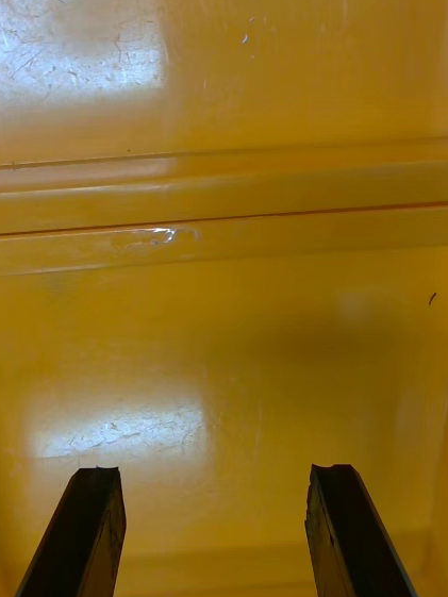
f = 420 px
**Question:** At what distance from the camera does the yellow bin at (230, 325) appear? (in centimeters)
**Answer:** 23.3 cm.

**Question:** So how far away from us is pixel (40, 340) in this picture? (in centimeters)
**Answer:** 23.1 cm.

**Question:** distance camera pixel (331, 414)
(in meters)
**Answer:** 0.259 m.

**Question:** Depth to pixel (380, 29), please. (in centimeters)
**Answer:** 18.3 cm.

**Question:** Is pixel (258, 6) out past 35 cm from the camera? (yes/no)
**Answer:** No.

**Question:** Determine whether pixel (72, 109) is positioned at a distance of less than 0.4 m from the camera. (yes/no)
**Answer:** Yes.

